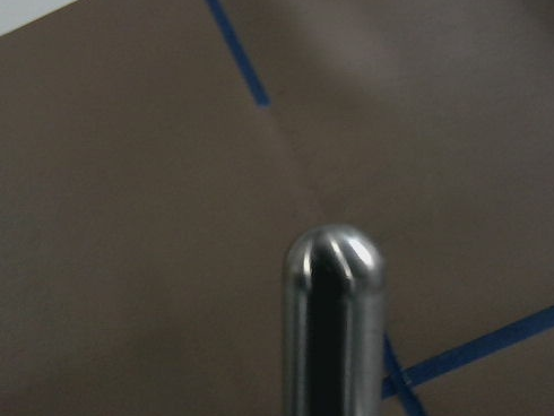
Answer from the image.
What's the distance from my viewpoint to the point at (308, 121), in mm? Its depth is about 346 millimetres.
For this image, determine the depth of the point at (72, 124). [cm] About 40.3 centimetres.
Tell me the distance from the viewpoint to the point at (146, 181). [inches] Somewhere near 14.5 inches.
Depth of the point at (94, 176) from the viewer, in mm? It's about 380 millimetres away.
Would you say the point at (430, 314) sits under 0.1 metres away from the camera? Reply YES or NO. NO.
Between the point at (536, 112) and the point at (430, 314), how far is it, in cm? 14.1 centimetres or so.
